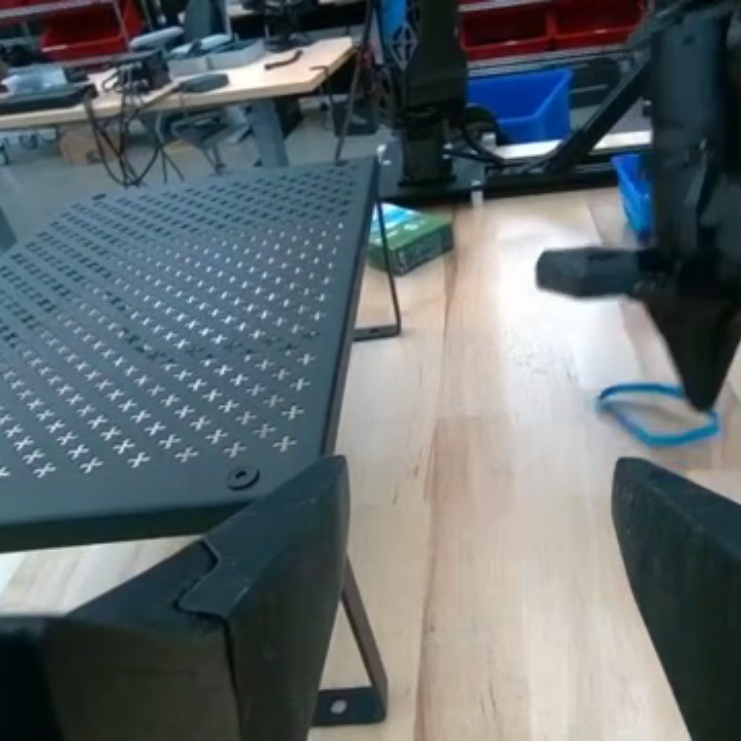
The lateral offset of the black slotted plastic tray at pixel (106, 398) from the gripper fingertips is 12.9 centimetres left.
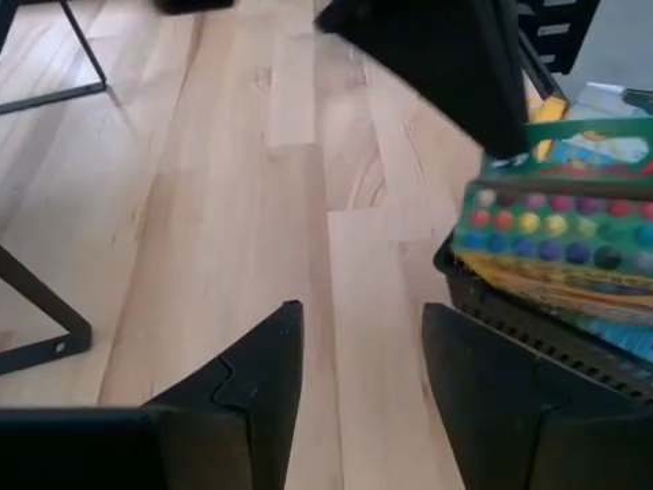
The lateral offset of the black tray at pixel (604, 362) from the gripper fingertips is 10.0 centimetres right.
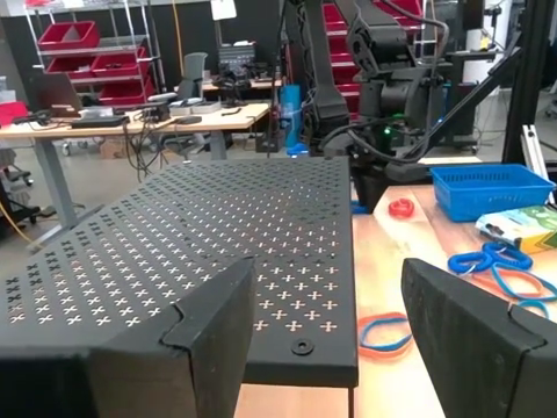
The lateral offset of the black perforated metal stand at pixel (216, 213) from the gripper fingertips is 7.5 centimetres left.
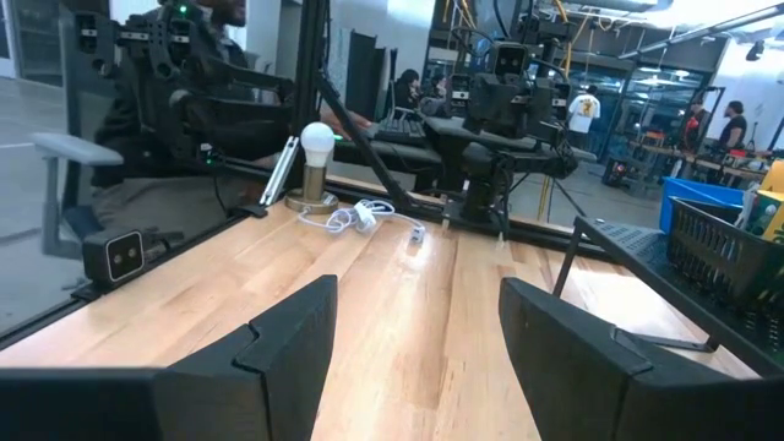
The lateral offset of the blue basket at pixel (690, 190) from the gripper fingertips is 31.4 centimetres right.
